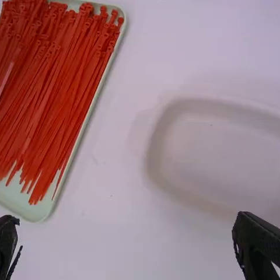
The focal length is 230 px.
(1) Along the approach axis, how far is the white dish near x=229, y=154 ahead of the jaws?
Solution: 0.192 metres
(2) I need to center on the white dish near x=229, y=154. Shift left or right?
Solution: right
